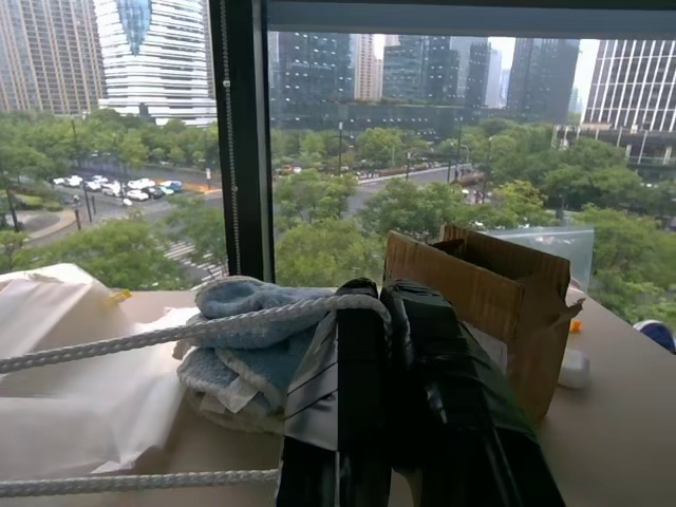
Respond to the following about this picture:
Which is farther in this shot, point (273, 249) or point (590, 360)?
point (273, 249)

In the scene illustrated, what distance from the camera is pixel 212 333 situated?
3.64 inches

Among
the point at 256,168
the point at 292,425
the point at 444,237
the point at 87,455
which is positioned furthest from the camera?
the point at 256,168

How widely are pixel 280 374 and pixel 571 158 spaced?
846 mm

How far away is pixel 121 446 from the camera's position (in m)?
0.283

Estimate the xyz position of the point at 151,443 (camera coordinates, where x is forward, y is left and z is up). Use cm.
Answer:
(29.1, 12.5, -13.3)

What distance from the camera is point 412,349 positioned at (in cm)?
6.4

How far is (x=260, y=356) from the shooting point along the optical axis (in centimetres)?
30.7

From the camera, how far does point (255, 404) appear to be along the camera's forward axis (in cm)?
29.3

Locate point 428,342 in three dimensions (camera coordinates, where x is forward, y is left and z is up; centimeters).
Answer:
(6.5, -1.5, -1.4)

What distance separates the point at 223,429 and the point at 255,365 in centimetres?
7.2

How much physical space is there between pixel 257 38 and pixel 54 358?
1.828ft

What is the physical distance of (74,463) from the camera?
0.255m

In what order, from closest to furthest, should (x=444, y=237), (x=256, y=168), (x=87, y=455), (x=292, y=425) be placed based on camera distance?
(x=292, y=425) < (x=87, y=455) < (x=444, y=237) < (x=256, y=168)

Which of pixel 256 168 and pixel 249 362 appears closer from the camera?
pixel 249 362

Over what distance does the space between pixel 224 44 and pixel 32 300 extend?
376 millimetres

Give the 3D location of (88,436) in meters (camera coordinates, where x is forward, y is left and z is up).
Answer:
(0.274, 0.160, -0.121)

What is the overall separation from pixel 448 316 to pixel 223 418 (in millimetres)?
299

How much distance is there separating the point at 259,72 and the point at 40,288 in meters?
0.385

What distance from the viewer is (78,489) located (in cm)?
16.6

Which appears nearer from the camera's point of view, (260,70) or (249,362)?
(249,362)

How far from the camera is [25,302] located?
0.336 m

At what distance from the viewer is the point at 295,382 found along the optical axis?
66 mm
